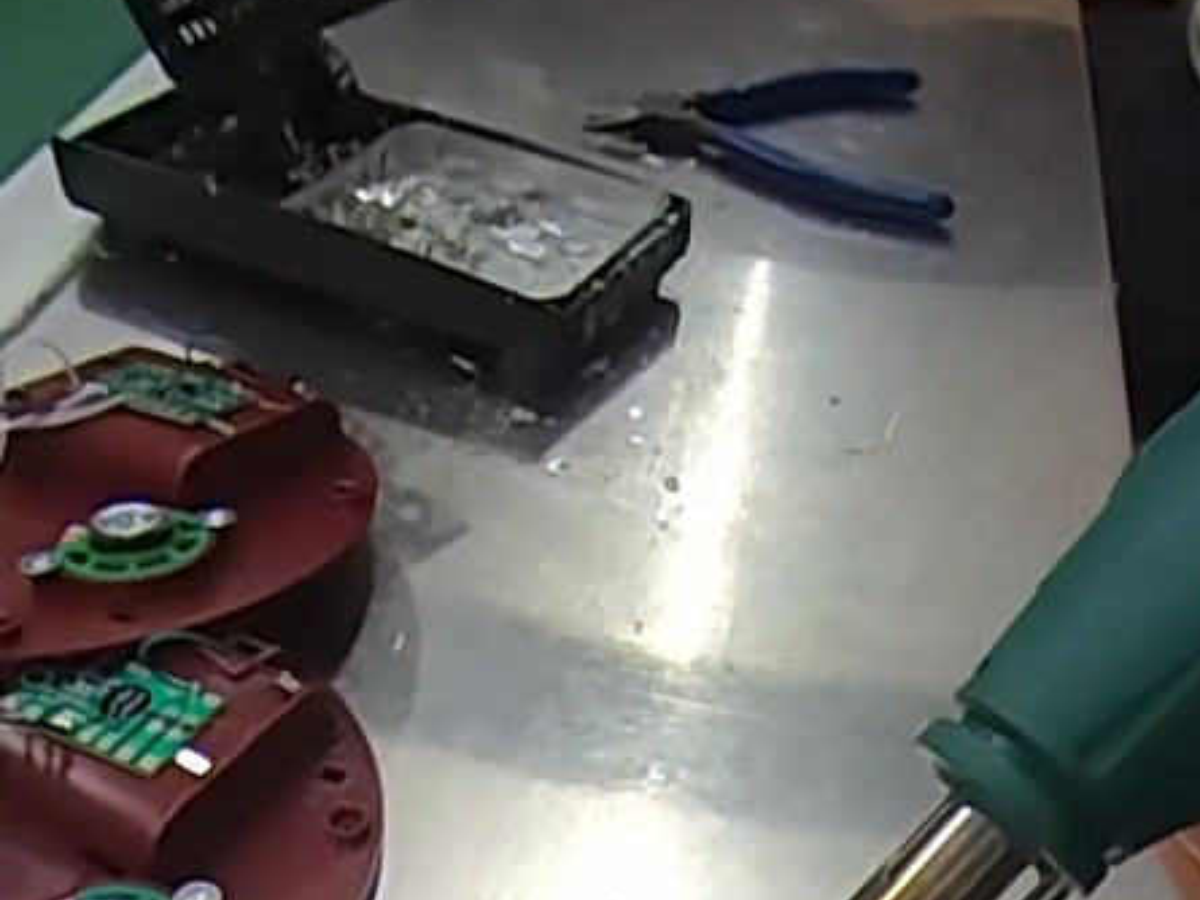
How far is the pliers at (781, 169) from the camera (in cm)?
51.3
